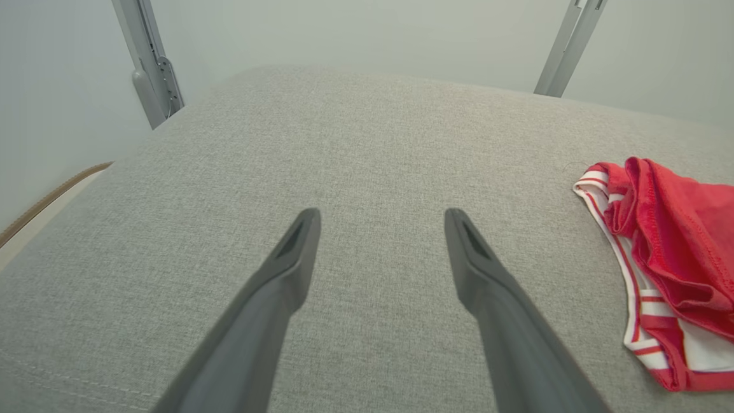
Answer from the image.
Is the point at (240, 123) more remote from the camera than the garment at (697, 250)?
yes
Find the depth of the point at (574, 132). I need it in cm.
35.6 cm
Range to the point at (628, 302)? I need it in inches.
8.0 in
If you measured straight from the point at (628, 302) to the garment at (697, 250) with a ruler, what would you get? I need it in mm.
52 mm
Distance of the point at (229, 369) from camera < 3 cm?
no
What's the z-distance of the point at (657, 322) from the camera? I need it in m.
0.186 m
